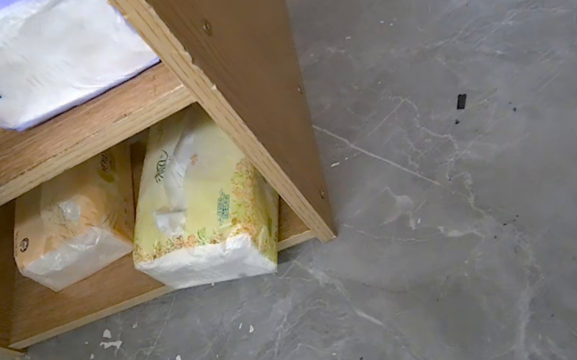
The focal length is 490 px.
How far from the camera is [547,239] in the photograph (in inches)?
11.87

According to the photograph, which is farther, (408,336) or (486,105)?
(486,105)

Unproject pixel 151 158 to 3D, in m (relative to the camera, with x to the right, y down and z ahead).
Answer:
(-0.098, -0.013, 0.350)

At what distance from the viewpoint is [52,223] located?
1.201 ft

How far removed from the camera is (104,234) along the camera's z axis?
36.7 cm

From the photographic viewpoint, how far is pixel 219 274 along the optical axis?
33.1 cm

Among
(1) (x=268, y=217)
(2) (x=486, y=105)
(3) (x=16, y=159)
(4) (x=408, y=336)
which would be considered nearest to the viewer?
(3) (x=16, y=159)

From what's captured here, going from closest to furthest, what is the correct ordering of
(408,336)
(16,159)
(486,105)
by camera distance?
(16,159), (408,336), (486,105)

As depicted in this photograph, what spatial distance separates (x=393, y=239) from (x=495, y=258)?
2.45 inches

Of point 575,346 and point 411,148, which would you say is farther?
point 411,148

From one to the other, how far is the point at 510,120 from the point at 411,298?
12.8cm

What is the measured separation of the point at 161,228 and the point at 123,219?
94 millimetres

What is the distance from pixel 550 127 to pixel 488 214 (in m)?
0.065

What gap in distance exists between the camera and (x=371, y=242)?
13.45 inches

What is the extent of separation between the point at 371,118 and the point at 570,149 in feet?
0.427

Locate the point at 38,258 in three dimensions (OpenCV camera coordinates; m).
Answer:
(-0.195, 0.058, 0.367)

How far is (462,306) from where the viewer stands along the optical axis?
0.301 meters

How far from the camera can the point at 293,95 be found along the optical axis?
0.379m

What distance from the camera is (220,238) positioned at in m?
0.306

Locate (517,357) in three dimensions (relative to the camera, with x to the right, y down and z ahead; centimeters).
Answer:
(12.7, 9.4, 27.7)

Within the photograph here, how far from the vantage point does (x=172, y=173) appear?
328mm

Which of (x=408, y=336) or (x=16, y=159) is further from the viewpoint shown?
(x=408, y=336)

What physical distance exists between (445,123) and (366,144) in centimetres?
5.5
